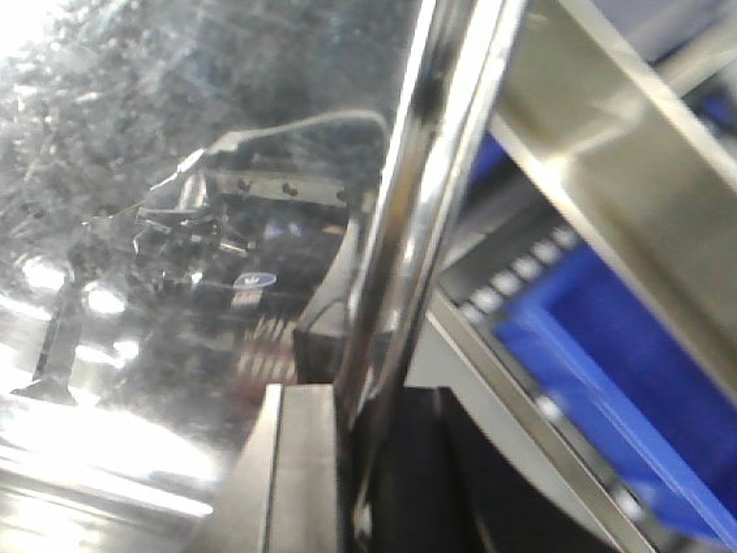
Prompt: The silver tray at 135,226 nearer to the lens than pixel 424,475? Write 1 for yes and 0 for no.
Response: 0

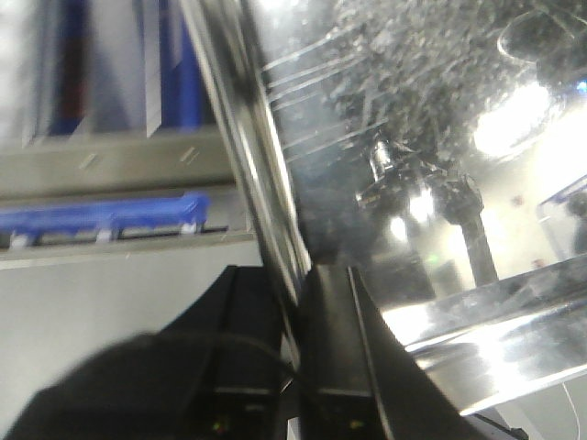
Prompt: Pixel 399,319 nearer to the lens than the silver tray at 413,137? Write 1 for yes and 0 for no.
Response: 0

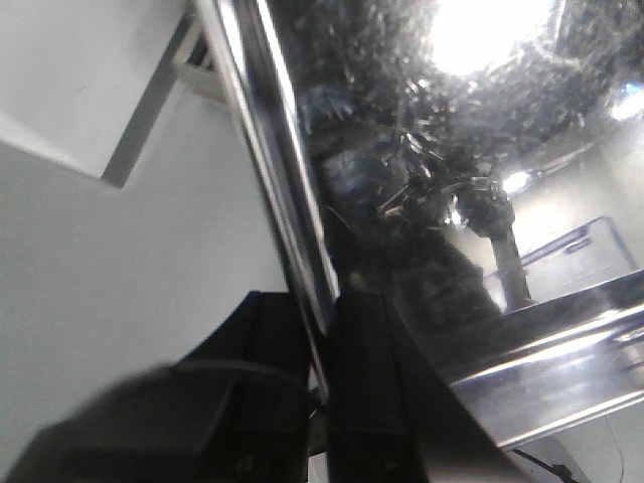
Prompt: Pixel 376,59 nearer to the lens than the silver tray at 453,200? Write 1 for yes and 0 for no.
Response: 1

